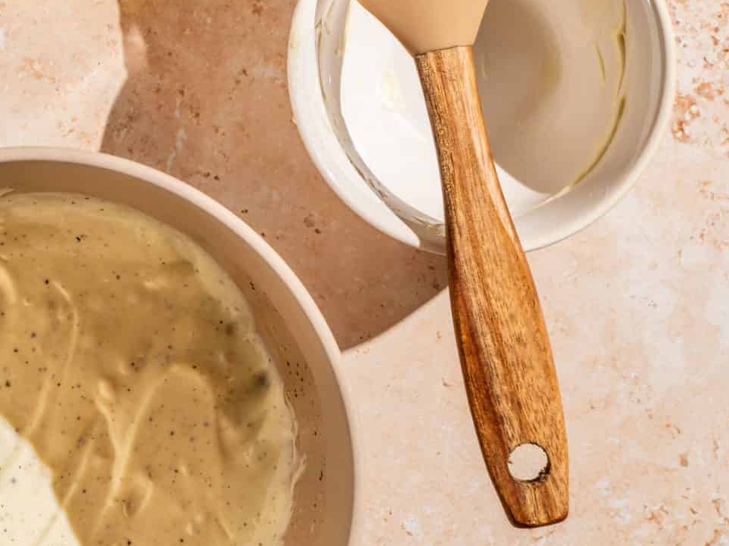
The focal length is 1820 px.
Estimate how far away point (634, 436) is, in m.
0.518
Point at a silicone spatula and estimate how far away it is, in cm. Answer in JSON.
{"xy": [438, 32], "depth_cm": 46.9}
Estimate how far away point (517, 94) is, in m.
0.512
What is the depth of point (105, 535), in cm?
50.4
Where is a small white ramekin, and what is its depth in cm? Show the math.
Location: (394, 118)
Endpoints: (301, 131), (672, 49)
Apparent size = √((672 - 301)² + (131 - 49)²) = 380 px
Real size ≈ 10.2 cm
Depth = focal length · real size / apparent size = 1820 · 10.2 / 380 = 48.9 cm
